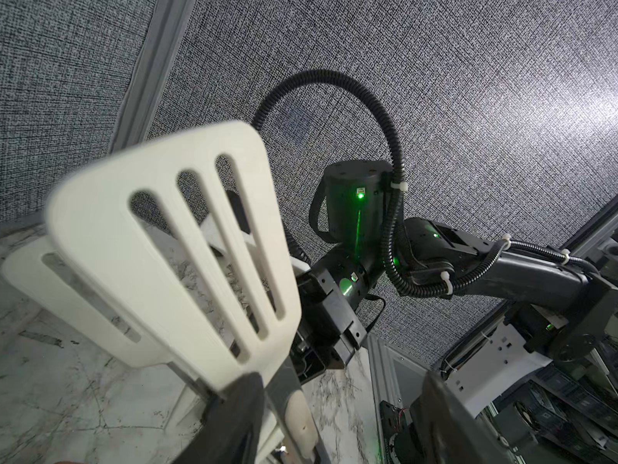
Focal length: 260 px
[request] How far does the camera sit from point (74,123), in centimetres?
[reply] 50.5 centimetres.
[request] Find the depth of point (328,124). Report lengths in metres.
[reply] 0.569 metres.
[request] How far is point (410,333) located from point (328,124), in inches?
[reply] 23.3 inches.
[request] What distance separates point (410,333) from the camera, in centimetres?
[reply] 73.7 centimetres.
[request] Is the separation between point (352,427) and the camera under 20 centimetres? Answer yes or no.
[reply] No.
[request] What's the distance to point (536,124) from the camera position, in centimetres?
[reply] 51.0 centimetres.
